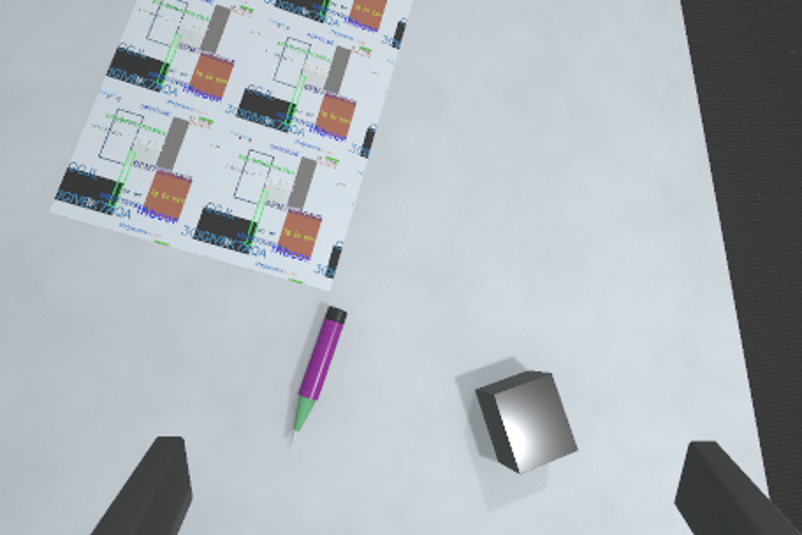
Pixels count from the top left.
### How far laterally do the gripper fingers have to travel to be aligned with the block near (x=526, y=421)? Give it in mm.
right: 90

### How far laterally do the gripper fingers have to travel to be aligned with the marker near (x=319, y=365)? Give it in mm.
left: 58

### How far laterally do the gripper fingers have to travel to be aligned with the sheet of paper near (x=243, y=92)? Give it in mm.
left: 123

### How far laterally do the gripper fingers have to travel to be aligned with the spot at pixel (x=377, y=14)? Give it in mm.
left: 18

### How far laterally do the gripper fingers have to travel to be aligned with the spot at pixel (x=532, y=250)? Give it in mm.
right: 111

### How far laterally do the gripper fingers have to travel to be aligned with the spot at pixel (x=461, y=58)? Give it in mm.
right: 55

